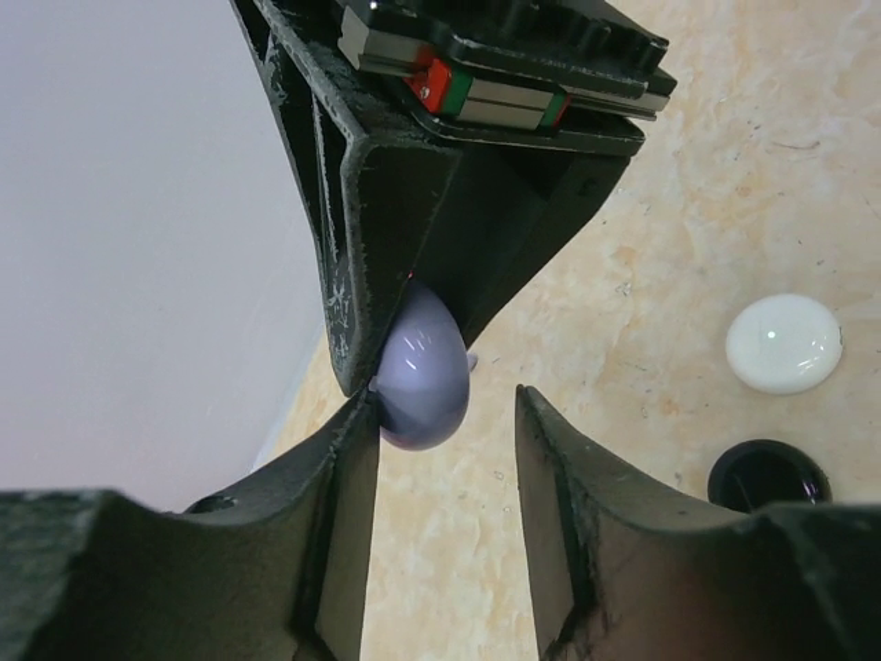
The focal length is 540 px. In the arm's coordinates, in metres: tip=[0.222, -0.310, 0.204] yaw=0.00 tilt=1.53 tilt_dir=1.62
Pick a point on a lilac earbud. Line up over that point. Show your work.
Lilac earbud: pixel (420, 384)
Going straight down, the gripper lands at: (450, 400)
Offset right in the picture ≈ 0.009 m (measured in the arm's xy plane; from this camera angle, the point appears left of the landing spot)
Offset up in the picture ≈ -0.005 m (measured in the arm's xy plane; from this camera angle, the point appears above the landing spot)
Picture right, in the arm's axes = (cos(yaw), sin(yaw)) = (cos(0.00), sin(0.00)) = (1.000, 0.000)
Picture up, in the arm's axes = (-sin(yaw), cos(yaw)) = (0.000, 1.000)
Move = offset right × picture right + offset up × picture up = 0.009 × (1.000, 0.000) + (-0.005) × (0.000, 1.000) = (0.009, -0.005) m
Target = tip + move = (0.222, -0.310) + (0.009, -0.005) = (0.231, -0.315) m
Length of the move = √(0.009² + (-0.005)²) = 0.010 m
Lined up to begin with (within 0.02 m)? 0.010 < 0.02, so yes
